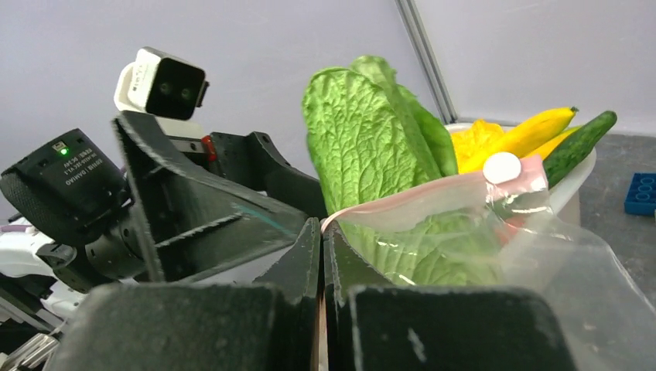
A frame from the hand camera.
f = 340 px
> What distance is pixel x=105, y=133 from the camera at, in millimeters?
Roughly 623 mm.
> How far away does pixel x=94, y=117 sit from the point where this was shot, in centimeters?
Pixel x=94, y=117 sits about 60.8 cm away.
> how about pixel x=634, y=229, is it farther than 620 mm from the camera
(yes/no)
No.
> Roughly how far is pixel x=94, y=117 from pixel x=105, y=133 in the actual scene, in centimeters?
That's roughly 3.2 cm.
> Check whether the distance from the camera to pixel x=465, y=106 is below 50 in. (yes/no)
Yes.
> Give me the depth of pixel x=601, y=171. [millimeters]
Depth: 523 mm.
